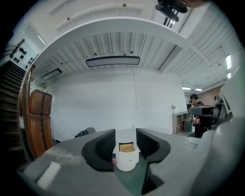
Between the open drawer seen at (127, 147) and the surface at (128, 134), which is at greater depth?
the surface at (128, 134)

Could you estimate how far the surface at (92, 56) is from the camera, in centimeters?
122.0 cm

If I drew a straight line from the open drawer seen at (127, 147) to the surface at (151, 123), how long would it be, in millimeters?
884 mm

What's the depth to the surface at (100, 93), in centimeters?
151.5 cm

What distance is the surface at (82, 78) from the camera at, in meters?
1.631 m

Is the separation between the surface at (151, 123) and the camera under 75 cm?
no

